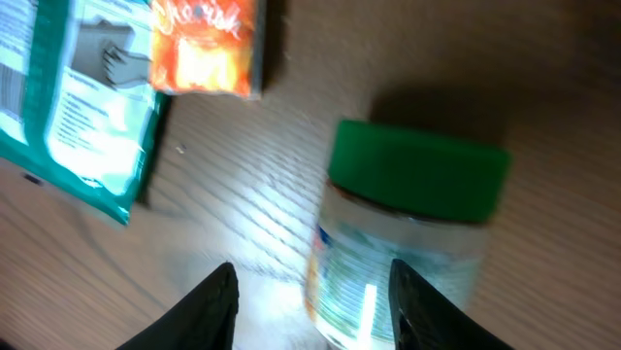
Robot self-check: advance 27 centimeters in gripper direction; still short of the green packet at (82,107)? True or false? Answer: False.
Looking at the image, how far left or right of the fingertips is the green packet at (82,107) (cm)? Answer: left by 13.3
how far left right up down to get on the green lid at (428,174)
Report lengths in cm. Answer: right by 3.9 and up by 2.9
up/down in my cam frame to face the green packet at (82,107) Answer: up
Report the distance the green lid at (428,174) lies ahead of the fingertips along the gripper's heading. Report lengths in cm. Answer: 2.0
